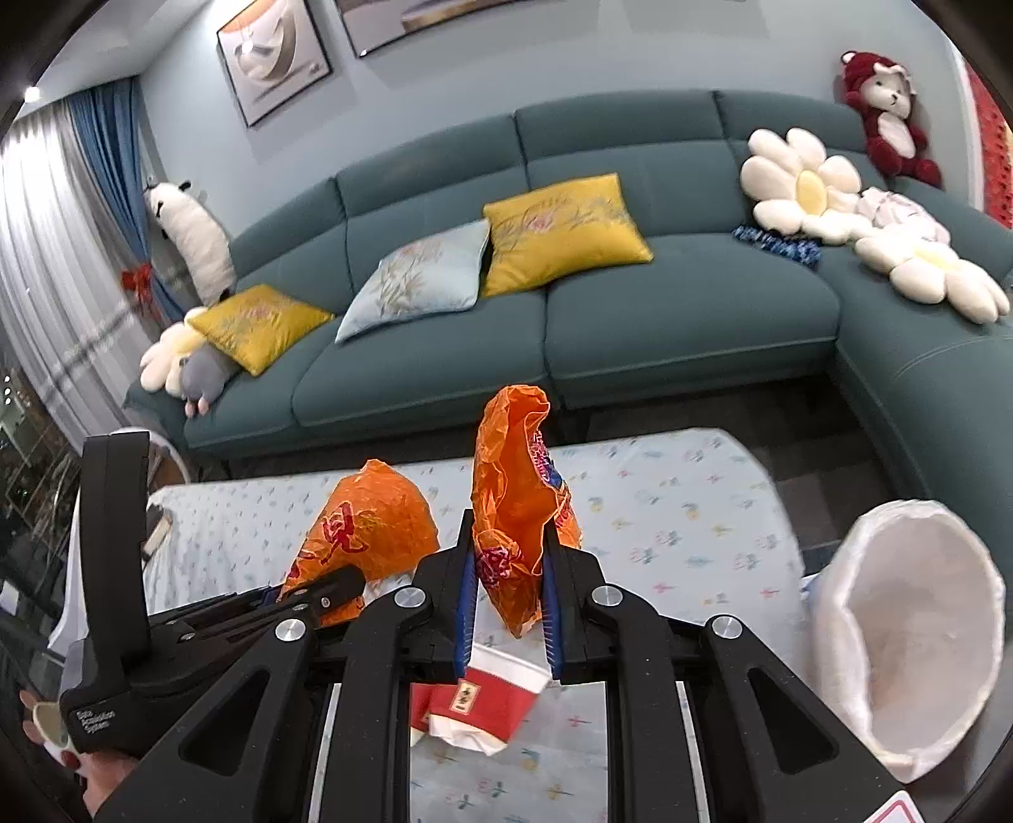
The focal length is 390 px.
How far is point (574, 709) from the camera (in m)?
0.24
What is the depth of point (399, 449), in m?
1.07
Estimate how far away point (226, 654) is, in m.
0.08
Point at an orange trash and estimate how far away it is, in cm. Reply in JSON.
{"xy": [518, 490], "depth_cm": 12.0}
